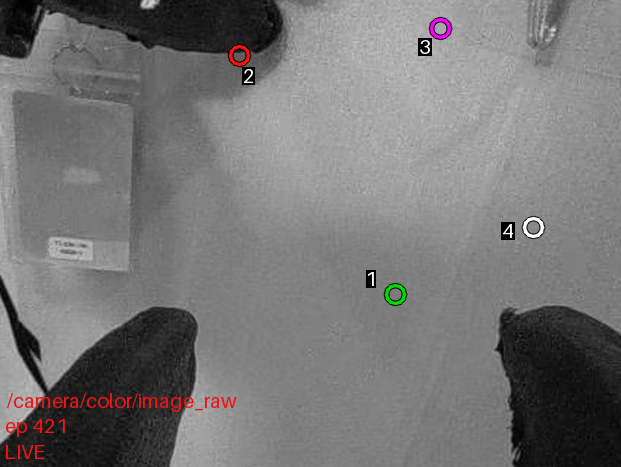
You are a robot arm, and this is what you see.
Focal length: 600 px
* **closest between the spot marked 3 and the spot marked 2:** The spot marked 3
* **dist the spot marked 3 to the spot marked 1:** 7.5 cm
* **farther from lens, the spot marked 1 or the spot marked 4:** The spot marked 1
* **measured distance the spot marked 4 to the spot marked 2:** 11.2 cm
